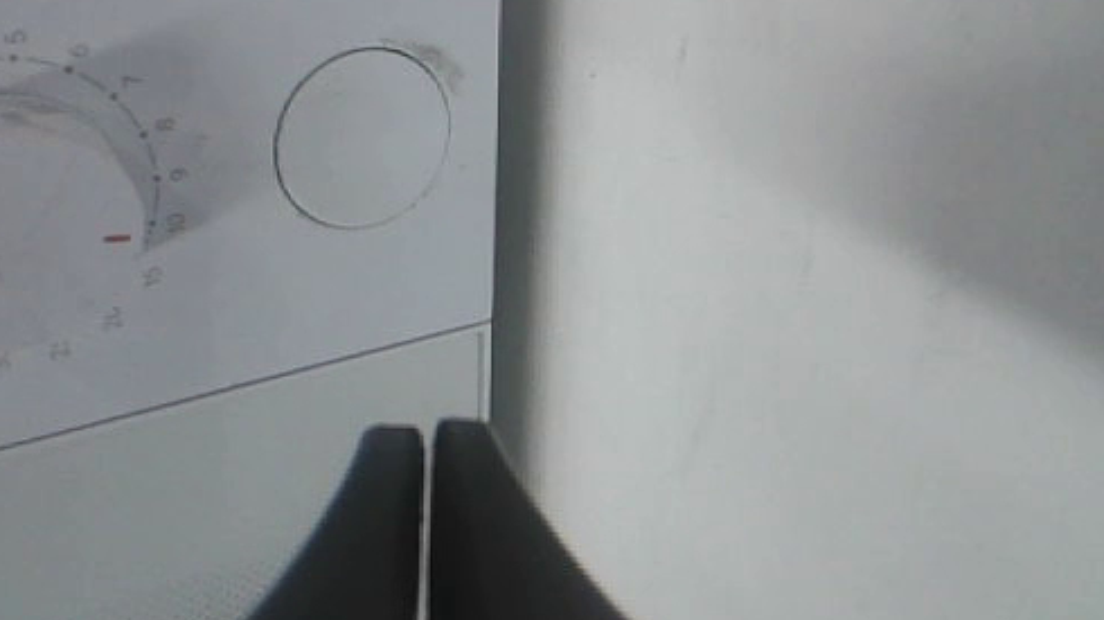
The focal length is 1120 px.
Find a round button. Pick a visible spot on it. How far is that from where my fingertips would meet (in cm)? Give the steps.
Where the fingertips would meet: pixel (421, 503), depth ≈ 12.0 cm
Round button: pixel (361, 143), depth ≈ 21.0 cm
Ahead = object depth - fingertip depth = 21.0 - 12.0 = 9.0 cm
Right of the fingertips ≈ -1.1 cm
Down from the fingertips ≈ -4.4 cm
Straight-line distance = √(ahead² + right² + down²) = √(9.0² + (-1.1)² + (-4.4)²) = 10.1 cm
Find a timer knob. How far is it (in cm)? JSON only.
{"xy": [10, 199], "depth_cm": 16.8}
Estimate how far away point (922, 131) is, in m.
0.15
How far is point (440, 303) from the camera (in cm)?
23.3
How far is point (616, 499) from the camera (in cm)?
23.5
